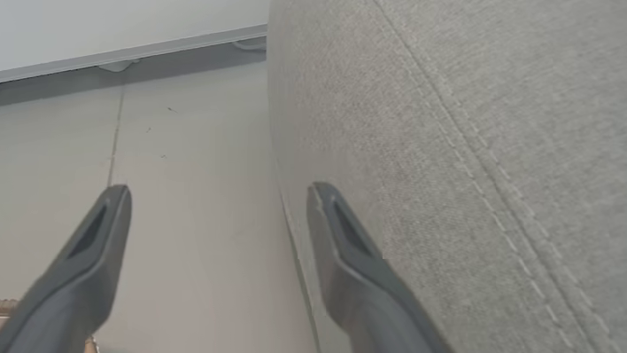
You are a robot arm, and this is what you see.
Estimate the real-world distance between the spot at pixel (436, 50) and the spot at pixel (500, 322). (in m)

0.102 meters

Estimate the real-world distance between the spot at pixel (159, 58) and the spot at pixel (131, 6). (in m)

0.180 meters

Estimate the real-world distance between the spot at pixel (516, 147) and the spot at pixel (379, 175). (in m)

0.052 meters

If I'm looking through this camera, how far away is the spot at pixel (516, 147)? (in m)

0.149 meters

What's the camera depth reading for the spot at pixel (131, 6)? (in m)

0.588 meters

